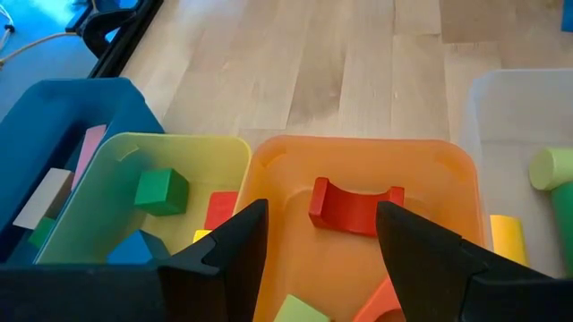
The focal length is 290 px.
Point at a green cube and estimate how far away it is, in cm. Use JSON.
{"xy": [163, 190], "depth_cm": 23.2}
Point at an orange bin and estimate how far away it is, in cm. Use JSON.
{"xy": [269, 174], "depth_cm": 20.5}
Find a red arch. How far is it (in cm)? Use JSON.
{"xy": [355, 206], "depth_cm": 20.9}
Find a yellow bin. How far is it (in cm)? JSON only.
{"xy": [116, 156], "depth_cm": 23.0}
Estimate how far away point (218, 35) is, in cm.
37.1
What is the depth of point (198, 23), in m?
0.395
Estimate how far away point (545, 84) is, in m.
0.175
